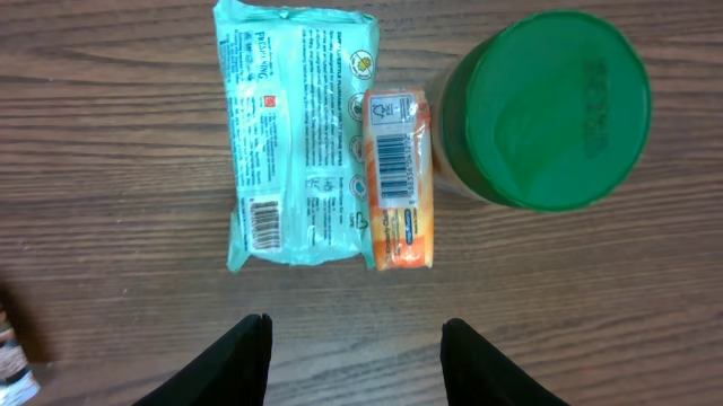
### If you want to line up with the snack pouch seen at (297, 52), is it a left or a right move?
left

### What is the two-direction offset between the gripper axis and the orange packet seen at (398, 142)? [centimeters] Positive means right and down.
(1.5, -3.2)

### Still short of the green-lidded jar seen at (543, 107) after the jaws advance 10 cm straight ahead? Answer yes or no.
no

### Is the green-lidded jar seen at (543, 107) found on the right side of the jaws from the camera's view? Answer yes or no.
yes

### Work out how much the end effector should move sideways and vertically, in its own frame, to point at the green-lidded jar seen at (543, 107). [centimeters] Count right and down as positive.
(6.0, -5.0)

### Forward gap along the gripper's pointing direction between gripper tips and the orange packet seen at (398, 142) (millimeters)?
69

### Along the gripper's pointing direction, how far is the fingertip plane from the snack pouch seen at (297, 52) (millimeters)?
103

